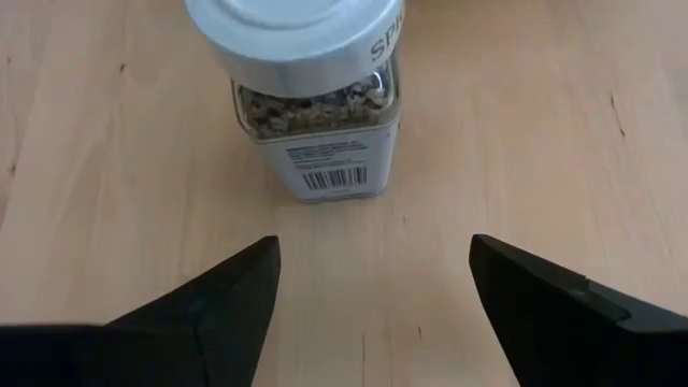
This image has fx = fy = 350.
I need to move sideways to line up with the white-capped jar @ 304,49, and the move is 1.7 centimetres left.
